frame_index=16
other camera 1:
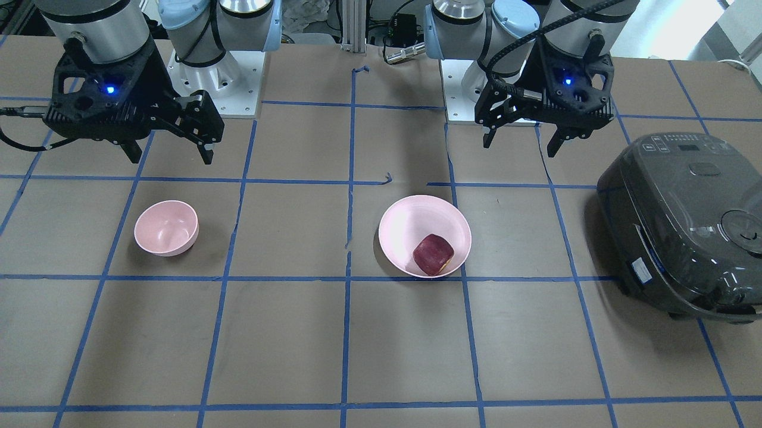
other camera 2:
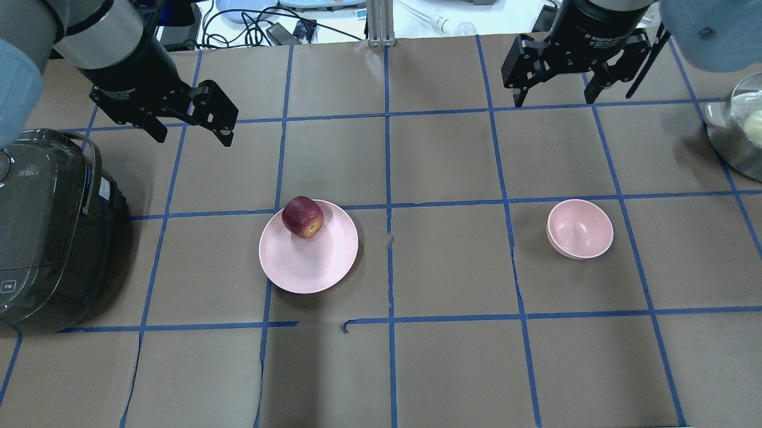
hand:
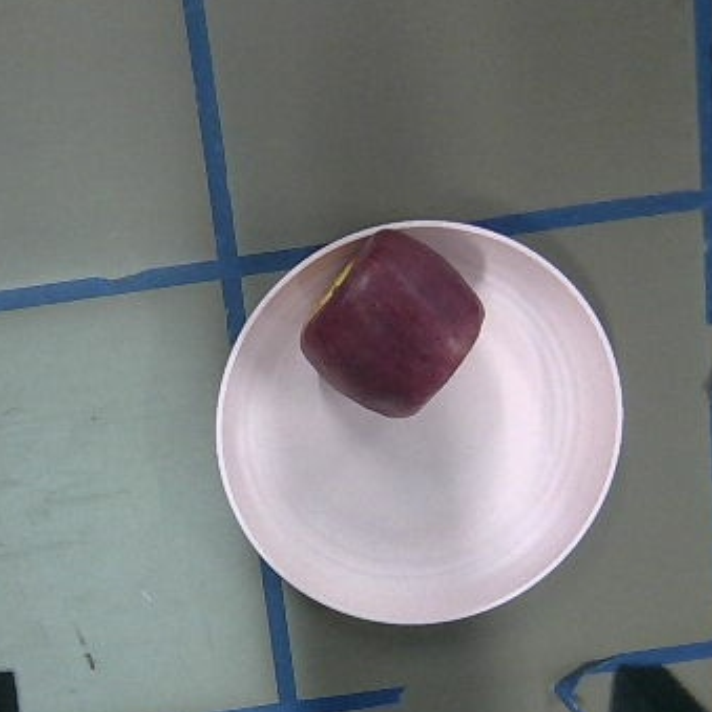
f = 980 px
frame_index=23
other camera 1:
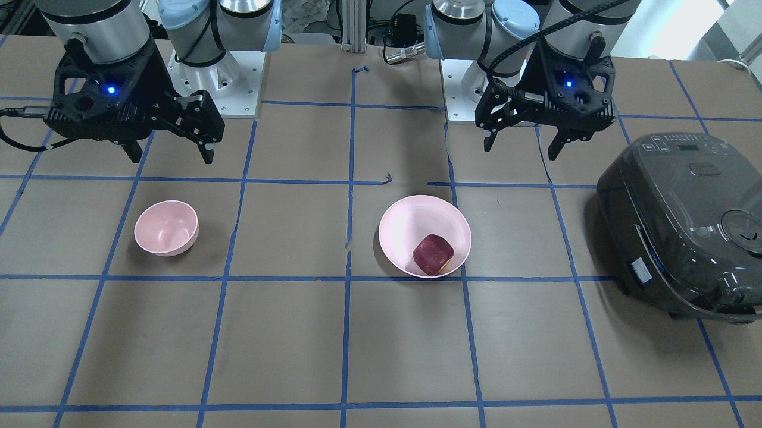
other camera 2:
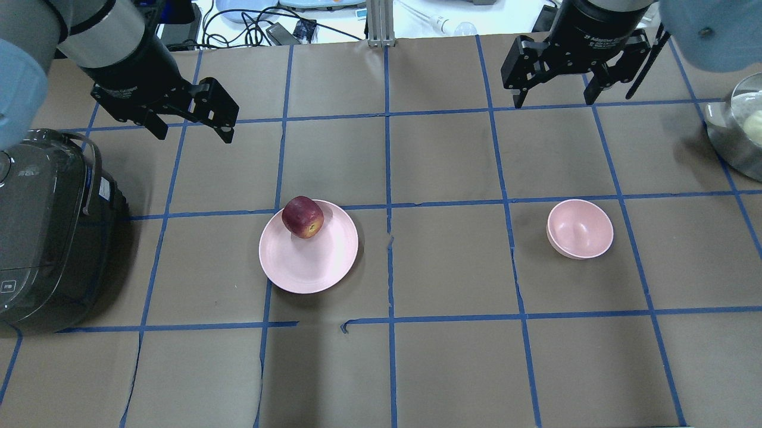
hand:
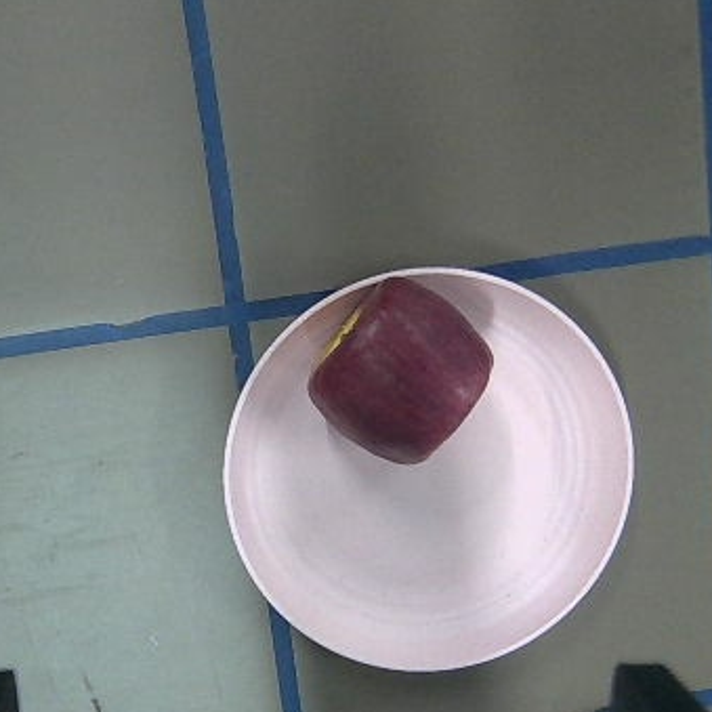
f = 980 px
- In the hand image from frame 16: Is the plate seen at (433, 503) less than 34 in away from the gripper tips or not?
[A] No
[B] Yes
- B
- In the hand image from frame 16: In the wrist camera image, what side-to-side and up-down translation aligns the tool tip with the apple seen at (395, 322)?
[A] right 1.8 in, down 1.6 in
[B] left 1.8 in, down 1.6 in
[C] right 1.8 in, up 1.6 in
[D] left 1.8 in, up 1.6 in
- C
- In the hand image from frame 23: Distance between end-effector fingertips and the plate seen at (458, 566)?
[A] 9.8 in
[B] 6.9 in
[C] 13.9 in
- C
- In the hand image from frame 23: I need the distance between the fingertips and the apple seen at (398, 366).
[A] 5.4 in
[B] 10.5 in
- B
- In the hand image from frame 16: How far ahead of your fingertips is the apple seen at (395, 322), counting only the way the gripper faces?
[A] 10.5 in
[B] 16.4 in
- A
